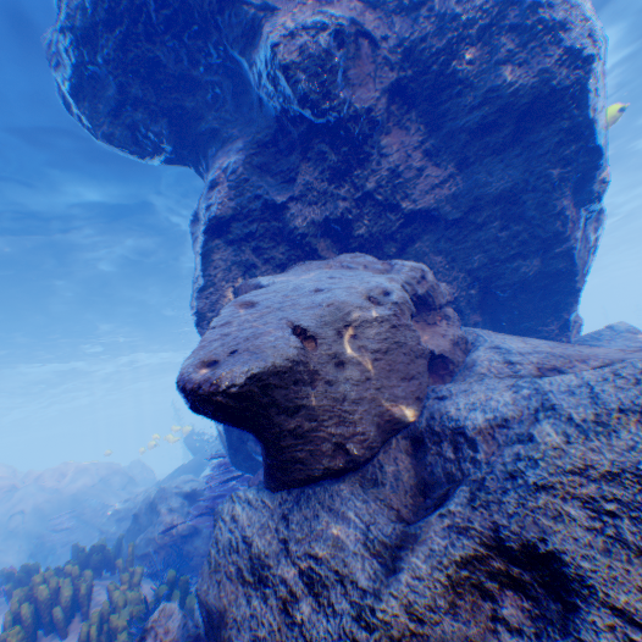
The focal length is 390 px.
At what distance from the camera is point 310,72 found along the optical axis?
458 cm

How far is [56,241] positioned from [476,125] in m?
16.4

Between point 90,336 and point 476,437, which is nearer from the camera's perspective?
point 476,437

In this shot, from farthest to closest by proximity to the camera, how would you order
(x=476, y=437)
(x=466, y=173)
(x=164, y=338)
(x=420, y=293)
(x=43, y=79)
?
(x=164, y=338)
(x=43, y=79)
(x=466, y=173)
(x=420, y=293)
(x=476, y=437)

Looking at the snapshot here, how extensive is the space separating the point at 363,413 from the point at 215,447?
17136mm

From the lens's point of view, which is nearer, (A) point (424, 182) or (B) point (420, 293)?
(B) point (420, 293)

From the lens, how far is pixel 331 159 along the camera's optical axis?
5.16 m

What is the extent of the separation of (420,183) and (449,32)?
179 centimetres

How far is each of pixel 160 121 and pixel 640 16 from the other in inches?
603

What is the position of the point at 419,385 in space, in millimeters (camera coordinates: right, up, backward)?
(922, -605, -3692)

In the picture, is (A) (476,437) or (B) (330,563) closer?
(B) (330,563)

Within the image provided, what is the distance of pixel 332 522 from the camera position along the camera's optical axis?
2.58 meters

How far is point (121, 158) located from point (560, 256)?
12470mm

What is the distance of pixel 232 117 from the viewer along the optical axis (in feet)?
19.8

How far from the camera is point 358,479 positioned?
2865mm

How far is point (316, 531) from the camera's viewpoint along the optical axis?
2.59 metres

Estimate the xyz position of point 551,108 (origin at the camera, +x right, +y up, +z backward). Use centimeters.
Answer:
(291, 269, -504)

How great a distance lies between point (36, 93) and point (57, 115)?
0.74 m

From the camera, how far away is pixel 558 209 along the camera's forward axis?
567 centimetres

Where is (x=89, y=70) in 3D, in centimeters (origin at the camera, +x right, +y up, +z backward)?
(-314, 340, -527)

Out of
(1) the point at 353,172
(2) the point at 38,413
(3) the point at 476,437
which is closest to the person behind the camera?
(3) the point at 476,437

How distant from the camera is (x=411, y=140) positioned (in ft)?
17.9

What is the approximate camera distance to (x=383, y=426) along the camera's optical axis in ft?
10.4
